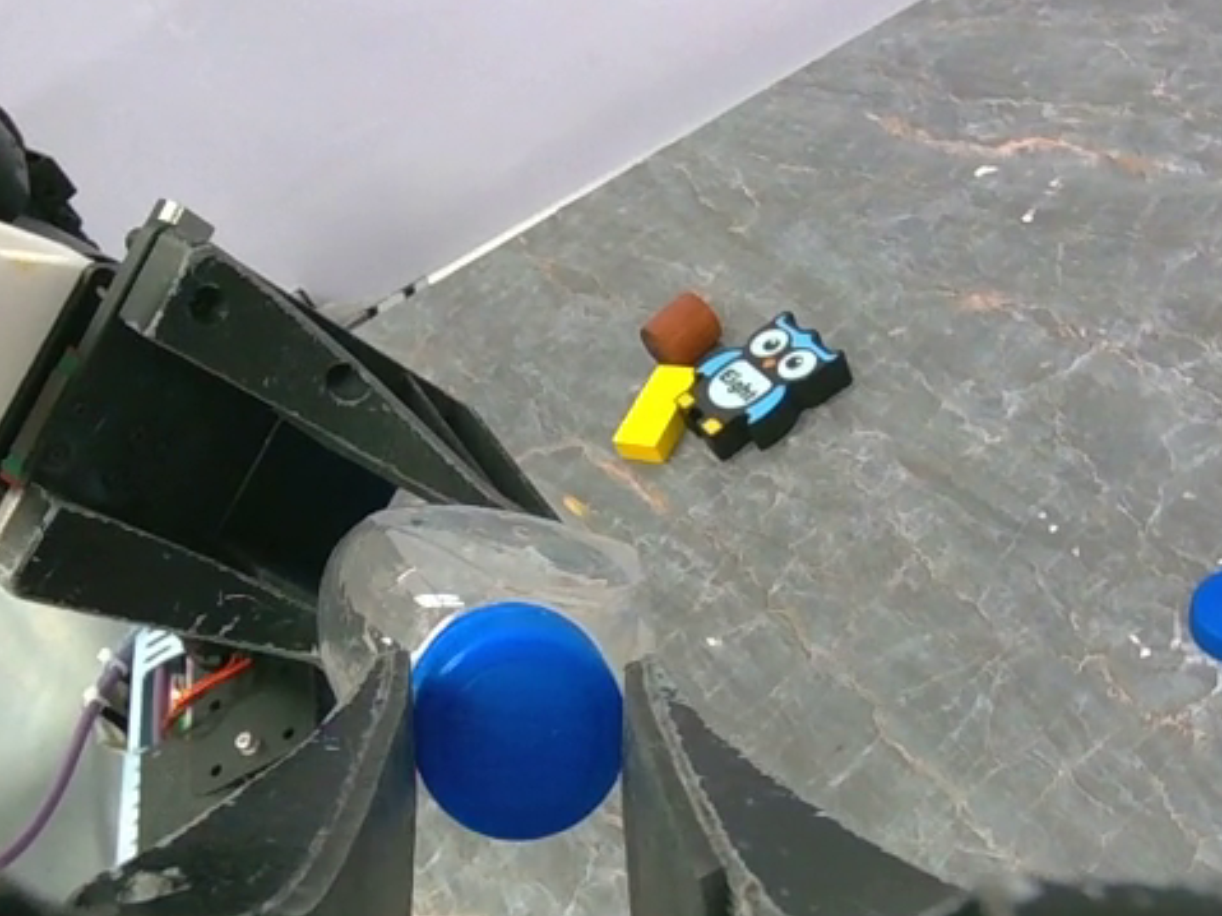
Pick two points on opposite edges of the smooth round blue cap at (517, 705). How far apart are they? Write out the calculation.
Actual size: about 3.1 cm
Edges: (517, 603), (517, 838)
Size in the image = 838 - 603 = 235 px
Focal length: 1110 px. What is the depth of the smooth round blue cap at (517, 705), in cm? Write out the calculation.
Depth = focal length * actual size / size in the image = 1110 * 3.1 / 235 = 14.6 cm
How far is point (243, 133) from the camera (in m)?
0.711
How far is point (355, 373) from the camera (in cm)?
23.1
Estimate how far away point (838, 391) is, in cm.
49.2
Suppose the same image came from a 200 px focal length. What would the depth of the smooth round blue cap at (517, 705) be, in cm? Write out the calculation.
Depth = focal length * actual size / size in the image = 200 * 3.1 / 235 = 2.6 cm
